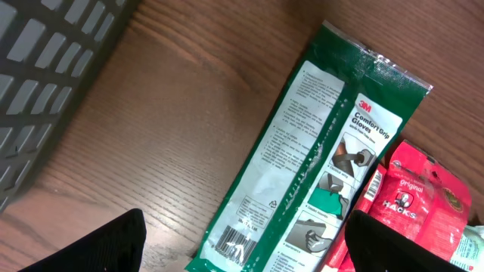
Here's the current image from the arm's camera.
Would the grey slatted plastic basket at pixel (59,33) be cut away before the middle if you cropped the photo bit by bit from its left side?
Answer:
Yes.
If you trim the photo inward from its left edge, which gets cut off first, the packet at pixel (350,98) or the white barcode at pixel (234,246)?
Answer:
The white barcode.
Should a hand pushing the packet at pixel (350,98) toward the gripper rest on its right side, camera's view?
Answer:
Yes.
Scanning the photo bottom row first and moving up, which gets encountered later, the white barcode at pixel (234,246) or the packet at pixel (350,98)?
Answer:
The packet.
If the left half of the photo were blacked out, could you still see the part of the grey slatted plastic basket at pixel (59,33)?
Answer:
No.
